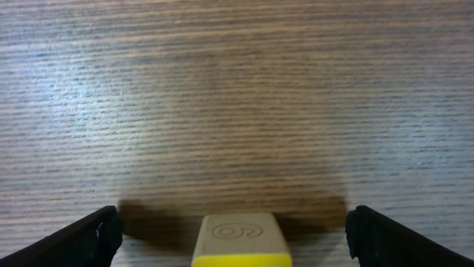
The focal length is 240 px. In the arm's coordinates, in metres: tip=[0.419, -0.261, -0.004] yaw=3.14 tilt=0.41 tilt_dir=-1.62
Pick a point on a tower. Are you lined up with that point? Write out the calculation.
Tower: at (241, 239)
Going straight down, the gripper lands at: (235, 219)
Gap right in the picture ≈ 0.002 m
Gap up in the picture ≈ 0.000 m
Picture right, in the arm's axes = (cos(yaw), sin(yaw)) = (cos(3.14), sin(3.14)) = (-1.000, 0.002)
Picture up, in the arm's axes = (-sin(yaw), cos(yaw)) = (-0.002, -1.000)
Move = gap right × picture right + gap up × picture up = 0.002 × (-1.000, 0.002) + 0.000 × (-0.002, -1.000) = (-0.002, 0.000) m
Goal = tip + move = (0.419, -0.261) + (-0.002, 0.000) = (0.417, -0.261) m
Distance to move = √((-0.002)² + 0.000²) = 0.002 m
Lined up (within 0.02 m)? 0.002 < 0.02, so yes
